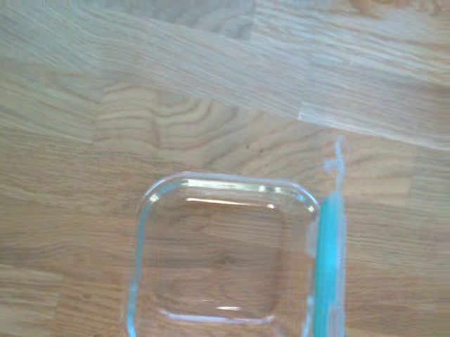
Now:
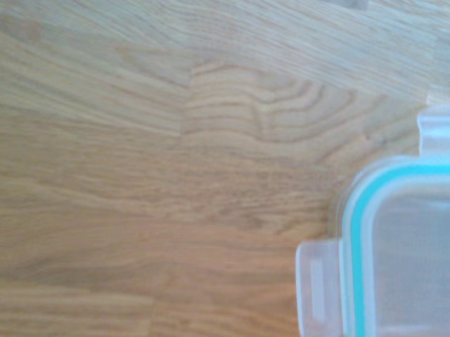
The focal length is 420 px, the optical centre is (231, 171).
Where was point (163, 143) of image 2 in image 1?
[77, 148]
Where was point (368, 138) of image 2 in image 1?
[247, 147]
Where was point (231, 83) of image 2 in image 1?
[134, 101]
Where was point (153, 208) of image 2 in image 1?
[68, 200]
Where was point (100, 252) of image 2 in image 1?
[24, 234]
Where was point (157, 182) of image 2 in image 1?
[71, 180]
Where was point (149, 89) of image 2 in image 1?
[67, 105]
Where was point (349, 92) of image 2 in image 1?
[234, 108]
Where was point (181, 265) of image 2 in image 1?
[89, 247]
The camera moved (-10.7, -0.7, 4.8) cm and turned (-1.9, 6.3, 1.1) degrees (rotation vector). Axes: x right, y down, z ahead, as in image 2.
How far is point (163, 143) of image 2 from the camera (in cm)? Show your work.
Match in image 1: (77, 148)
Lens distortion: small
With the camera's turn undone = (77, 148) rotated by (1.9, -6.3, -1.1) degrees = (21, 136)
Disparity in x = 21 - 163 = -142 px
Pixels from centre = 21 - 231 = -210 px
Depth = (focal length * move right - pixels from centre * move ahead) / disparity = (420 * (-10.7) - (-210) * 4.8) / (-142) = (-4494 - (-1008)) / (-142) = -3486 / (-142) = 24.5 cm
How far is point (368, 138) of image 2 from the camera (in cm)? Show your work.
Match in image 1: (247, 147)
Lens distortion: small
With the camera's turn undone = (247, 147) rotated by (1.9, -6.3, -1.1) degrees = (200, 133)
Disparity in x = 200 - 368 = -168 px
Pixels from centre = 200 - 231 = -31 px
Depth = (focal length * move right - pixels from centre * move ahead) / disparity = (420 * (-10.7) - (-31) * 4.8) / (-168) = (-4494 - (-148.8)) / (-168) = -4345.2 / (-168) = 25.9 cm
